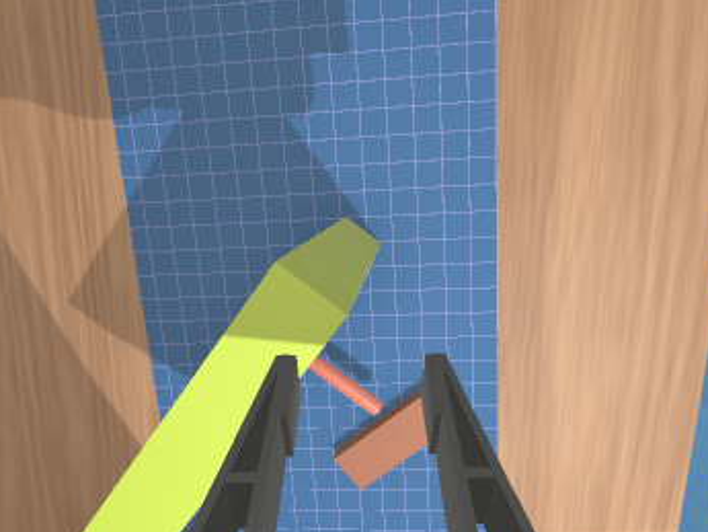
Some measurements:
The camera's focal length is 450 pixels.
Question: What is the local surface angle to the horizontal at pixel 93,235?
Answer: 0°

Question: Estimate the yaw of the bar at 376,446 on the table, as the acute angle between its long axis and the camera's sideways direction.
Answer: 40°

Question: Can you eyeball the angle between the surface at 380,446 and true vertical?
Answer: 90°

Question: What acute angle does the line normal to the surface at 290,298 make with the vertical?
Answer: 0°

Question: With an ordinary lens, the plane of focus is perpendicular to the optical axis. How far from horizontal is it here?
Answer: 14°

